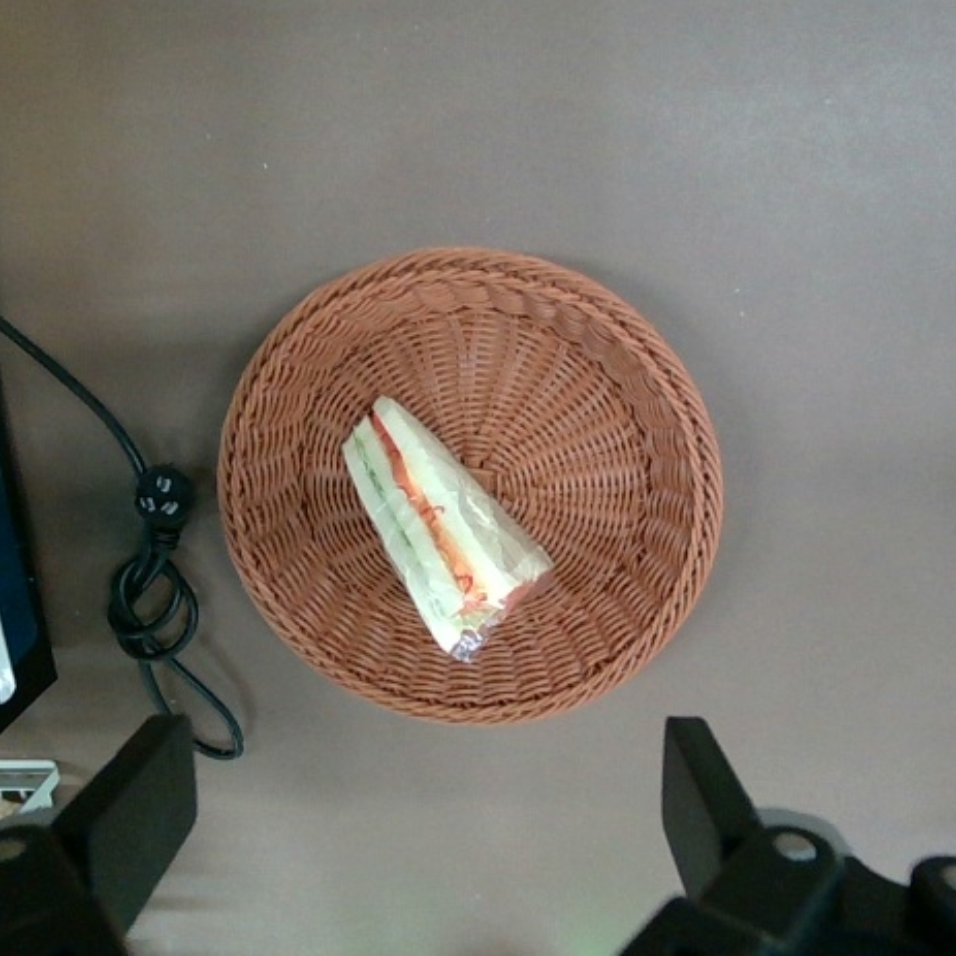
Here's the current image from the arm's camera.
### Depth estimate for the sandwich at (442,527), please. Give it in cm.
about 42.7 centimetres

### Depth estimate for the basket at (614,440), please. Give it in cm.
about 48.9 centimetres

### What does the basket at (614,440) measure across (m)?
about 0.293 metres

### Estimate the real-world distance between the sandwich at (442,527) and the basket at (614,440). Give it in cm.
about 12.8 centimetres

